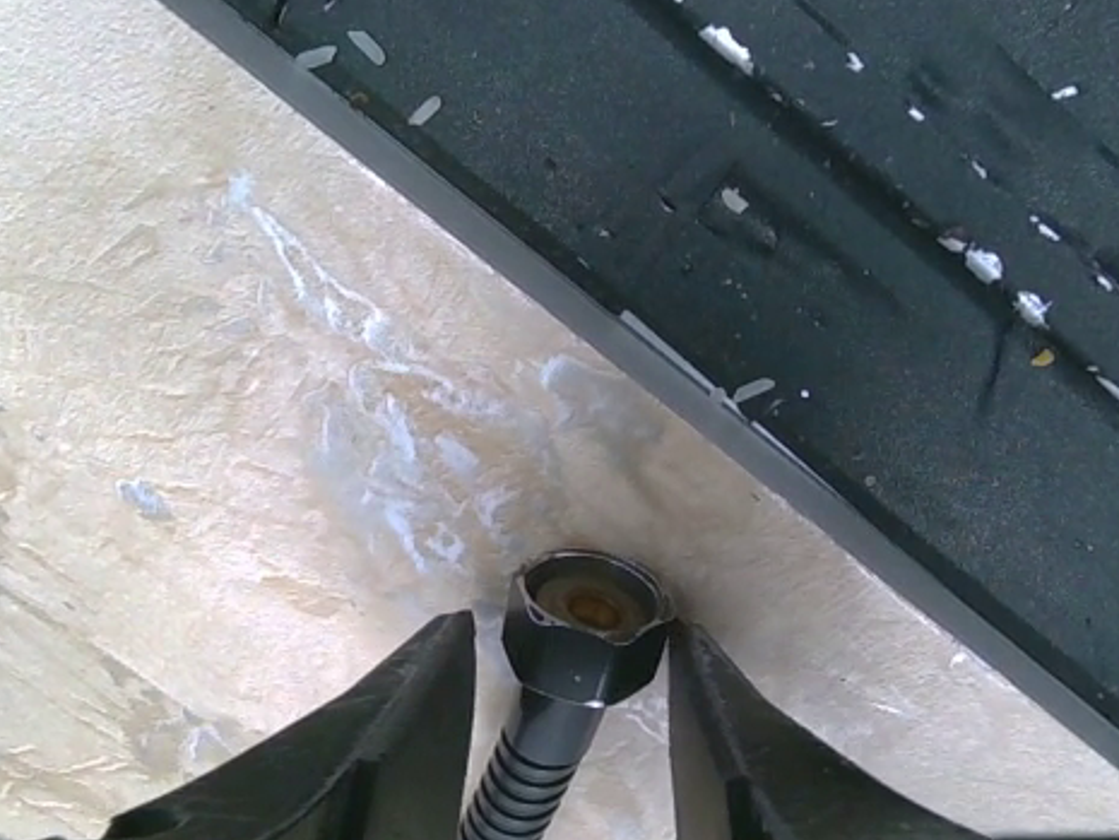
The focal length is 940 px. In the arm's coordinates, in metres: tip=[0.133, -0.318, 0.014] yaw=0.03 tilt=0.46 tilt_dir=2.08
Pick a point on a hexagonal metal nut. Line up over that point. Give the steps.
Hexagonal metal nut: at (583, 631)
Going straight down, the gripper lands at: (570, 639)
Gap right in the picture ~ 0.006 m
Gap up in the picture ~ 0.012 m
Picture right, in the arm's axes = (cos(yaw), sin(yaw)) = (cos(0.03), sin(0.03)) = (1.000, 0.030)
Picture up, in the arm's axes = (-sin(yaw), cos(yaw)) = (-0.030, 1.000)
Move = gap right * picture right + gap up * picture up = 0.006 * (1.000, 0.030) + 0.012 * (-0.030, 1.000) = (0.006, 0.012) m
New position = tip + move = (0.133, -0.318) + (0.006, 0.012) = (0.139, -0.306) m
Distance to move = sqrt(0.006**2 + 0.012**2) = 0.013 m
Lined up before the move (within 0.02 m)? 0.013 < 0.02, so yes
